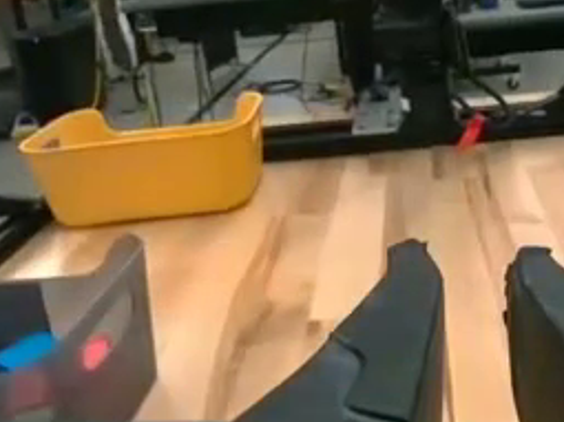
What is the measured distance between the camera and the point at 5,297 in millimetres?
470

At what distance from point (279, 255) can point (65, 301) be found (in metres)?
0.17

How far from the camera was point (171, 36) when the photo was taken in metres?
1.18

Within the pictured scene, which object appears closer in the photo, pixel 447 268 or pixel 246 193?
pixel 447 268

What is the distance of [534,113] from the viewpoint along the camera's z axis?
717 mm

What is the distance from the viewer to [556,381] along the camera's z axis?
7.7 cm

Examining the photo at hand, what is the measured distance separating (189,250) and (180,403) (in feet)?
0.65

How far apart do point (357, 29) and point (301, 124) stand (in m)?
0.34

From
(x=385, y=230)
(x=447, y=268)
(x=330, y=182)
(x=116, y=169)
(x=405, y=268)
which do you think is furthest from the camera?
(x=330, y=182)

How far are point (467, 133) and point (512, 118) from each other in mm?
49

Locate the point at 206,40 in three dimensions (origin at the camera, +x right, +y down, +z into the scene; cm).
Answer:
(-11.7, -27.6, 117.9)

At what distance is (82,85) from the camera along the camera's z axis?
488.1 cm

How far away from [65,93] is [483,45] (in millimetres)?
4046

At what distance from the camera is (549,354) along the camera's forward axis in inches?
3.10

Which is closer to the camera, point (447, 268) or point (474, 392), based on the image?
point (474, 392)

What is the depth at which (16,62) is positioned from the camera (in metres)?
4.73

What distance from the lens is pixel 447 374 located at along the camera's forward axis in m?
0.39

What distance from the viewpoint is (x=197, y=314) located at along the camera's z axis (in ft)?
1.66

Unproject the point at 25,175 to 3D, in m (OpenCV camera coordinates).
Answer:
(-1.292, -0.193, 3.970)

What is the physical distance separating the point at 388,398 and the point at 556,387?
0.03 m

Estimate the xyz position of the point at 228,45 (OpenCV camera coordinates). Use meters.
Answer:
(-0.083, -0.274, 1.195)

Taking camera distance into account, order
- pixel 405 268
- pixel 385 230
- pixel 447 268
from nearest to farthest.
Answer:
pixel 405 268, pixel 447 268, pixel 385 230

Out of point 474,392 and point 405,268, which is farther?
point 474,392
